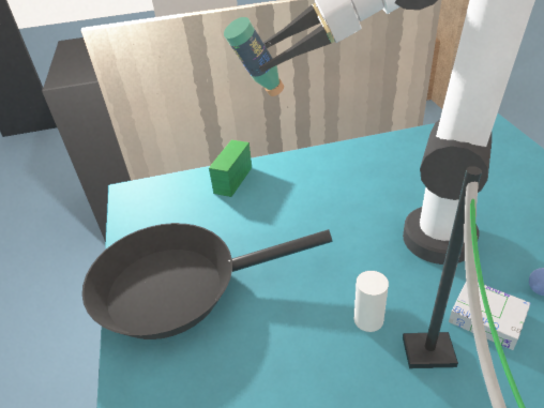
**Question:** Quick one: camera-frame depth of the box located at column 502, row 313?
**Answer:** 67.1 cm

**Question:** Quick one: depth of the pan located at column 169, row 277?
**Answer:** 80.5 cm

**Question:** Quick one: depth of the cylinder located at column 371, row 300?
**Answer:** 65.0 cm

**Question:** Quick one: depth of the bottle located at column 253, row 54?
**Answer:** 71.6 cm

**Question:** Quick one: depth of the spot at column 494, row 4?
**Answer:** 54.4 cm

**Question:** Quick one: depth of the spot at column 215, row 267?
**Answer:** 81.5 cm

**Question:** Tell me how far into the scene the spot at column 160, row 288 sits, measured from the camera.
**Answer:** 78.8 cm

